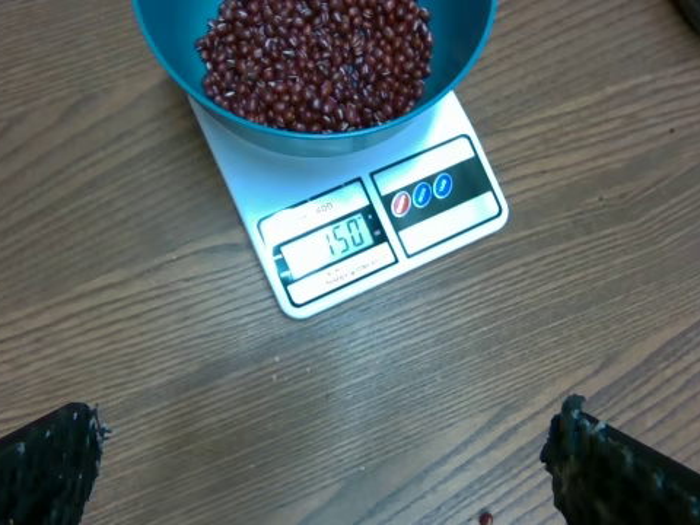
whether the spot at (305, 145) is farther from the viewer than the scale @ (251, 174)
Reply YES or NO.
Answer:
NO
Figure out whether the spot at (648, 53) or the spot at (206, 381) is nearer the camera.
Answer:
The spot at (206, 381)
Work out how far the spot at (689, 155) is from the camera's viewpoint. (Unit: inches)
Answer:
13.2in
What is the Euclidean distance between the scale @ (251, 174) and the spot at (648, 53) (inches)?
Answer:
11.7in
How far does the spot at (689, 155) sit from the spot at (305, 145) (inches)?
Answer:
11.1in
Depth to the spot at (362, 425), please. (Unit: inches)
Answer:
11.0in
